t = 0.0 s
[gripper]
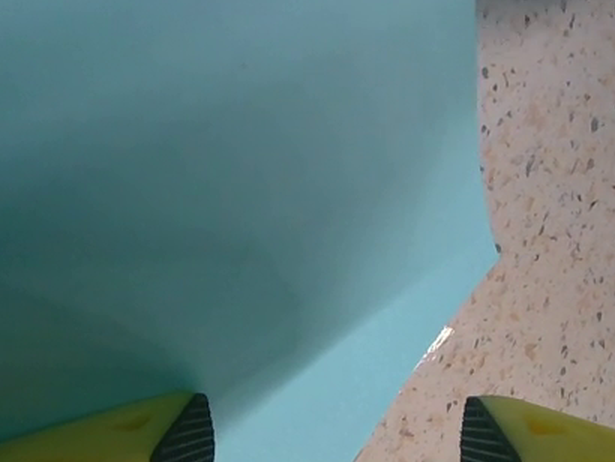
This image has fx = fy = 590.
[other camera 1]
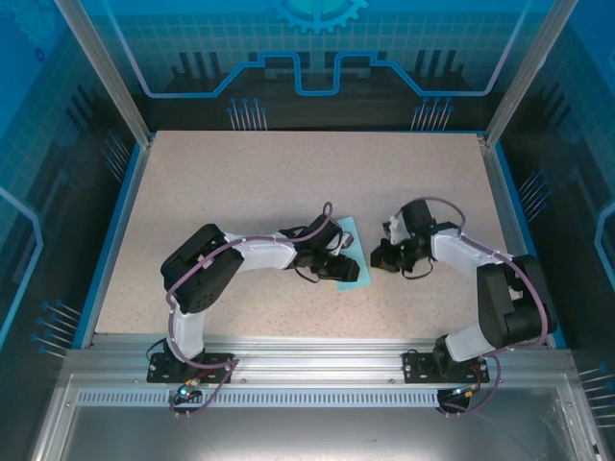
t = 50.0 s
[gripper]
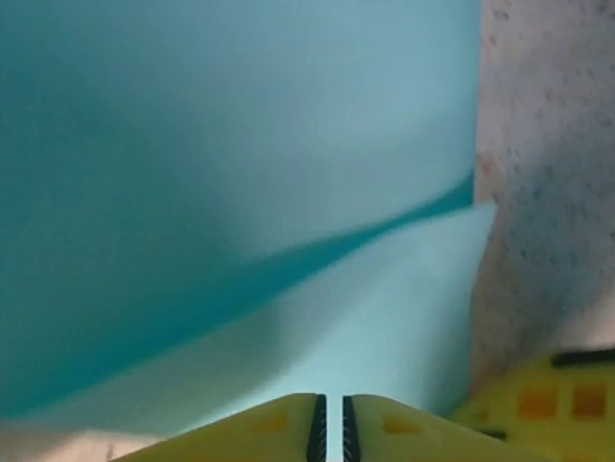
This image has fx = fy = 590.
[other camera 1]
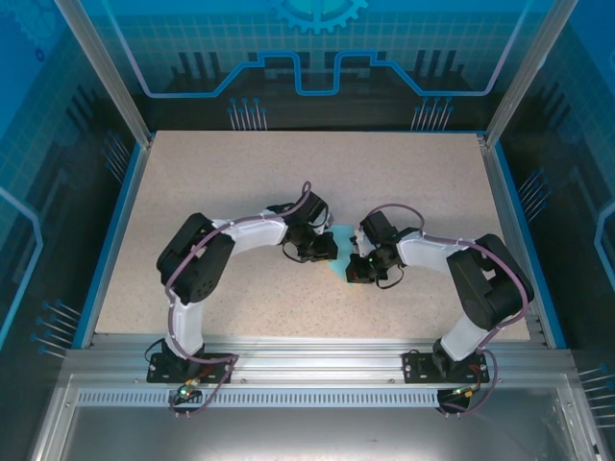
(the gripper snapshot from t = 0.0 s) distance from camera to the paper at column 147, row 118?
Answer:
Around 8.1cm.
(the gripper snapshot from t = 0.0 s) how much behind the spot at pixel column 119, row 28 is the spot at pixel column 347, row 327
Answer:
3.5cm, approximately.
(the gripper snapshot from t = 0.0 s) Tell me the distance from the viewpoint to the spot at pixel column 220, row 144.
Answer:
I'd estimate 8.9cm.
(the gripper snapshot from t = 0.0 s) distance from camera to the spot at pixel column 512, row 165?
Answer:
Roughly 13.2cm.
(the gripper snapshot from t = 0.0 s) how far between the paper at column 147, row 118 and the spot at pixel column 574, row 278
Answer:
About 12.5cm.
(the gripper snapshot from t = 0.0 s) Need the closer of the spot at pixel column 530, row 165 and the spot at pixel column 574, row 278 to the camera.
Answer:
Going with the spot at pixel column 530, row 165.
